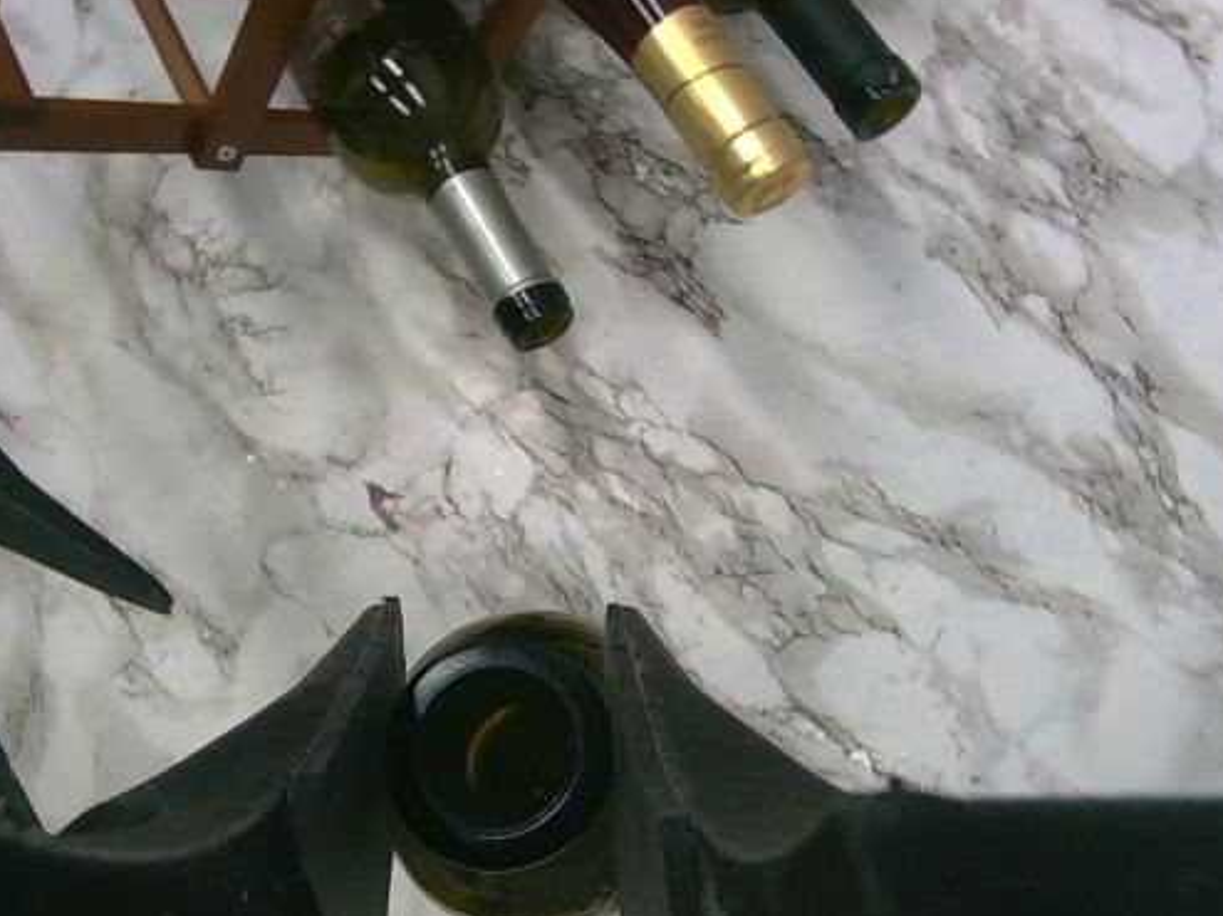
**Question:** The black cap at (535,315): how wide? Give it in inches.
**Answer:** 1.1 inches

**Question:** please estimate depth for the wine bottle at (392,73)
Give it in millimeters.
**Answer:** 371 millimeters

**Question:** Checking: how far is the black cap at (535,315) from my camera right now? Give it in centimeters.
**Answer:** 35.7 centimeters

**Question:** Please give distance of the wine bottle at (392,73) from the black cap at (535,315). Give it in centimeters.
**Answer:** 11.2 centimeters

